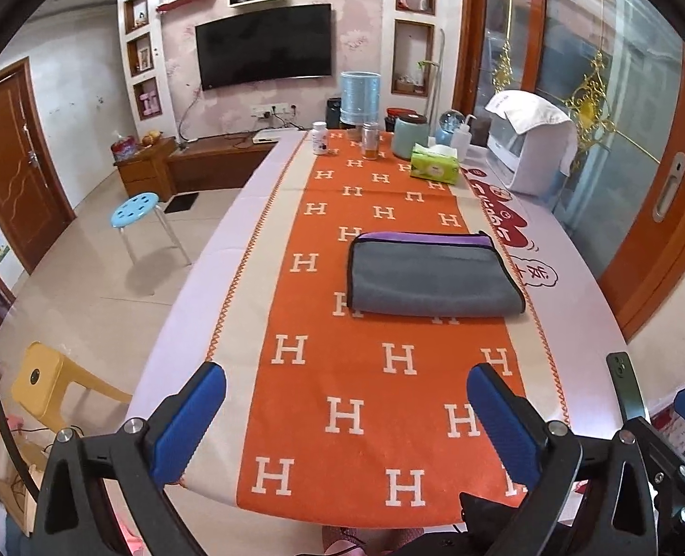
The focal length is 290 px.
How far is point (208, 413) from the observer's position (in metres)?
0.090

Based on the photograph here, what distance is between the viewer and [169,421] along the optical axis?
2.66 inches

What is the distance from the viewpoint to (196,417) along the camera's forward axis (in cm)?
8.1

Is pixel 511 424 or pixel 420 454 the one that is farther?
pixel 420 454

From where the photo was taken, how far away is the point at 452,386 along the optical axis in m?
0.344

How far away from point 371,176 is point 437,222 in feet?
0.804

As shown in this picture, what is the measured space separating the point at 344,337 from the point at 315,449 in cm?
16.2

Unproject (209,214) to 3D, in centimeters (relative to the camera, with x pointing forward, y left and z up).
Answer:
(197.9, 99.7, 48.2)

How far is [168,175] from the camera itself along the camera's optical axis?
2088 millimetres

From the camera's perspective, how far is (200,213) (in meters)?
1.989

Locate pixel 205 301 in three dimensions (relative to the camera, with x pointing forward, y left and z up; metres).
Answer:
(0.442, 0.228, -0.039)

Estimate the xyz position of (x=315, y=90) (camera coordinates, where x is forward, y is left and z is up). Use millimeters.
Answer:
(1970, 221, 1514)

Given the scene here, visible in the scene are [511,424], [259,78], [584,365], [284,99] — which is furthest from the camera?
[284,99]

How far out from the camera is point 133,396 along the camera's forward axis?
31.6 cm

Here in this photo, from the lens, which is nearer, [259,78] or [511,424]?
[511,424]

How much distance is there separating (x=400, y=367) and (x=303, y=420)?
0.145 metres

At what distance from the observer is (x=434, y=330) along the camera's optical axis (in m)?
0.408

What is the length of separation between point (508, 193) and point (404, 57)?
1720mm

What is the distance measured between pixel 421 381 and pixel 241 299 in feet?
0.985

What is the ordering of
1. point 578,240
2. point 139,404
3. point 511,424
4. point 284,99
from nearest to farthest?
1. point 511,424
2. point 139,404
3. point 578,240
4. point 284,99

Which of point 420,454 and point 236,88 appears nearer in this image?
point 420,454

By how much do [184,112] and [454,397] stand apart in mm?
2866

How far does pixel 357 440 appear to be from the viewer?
298 mm
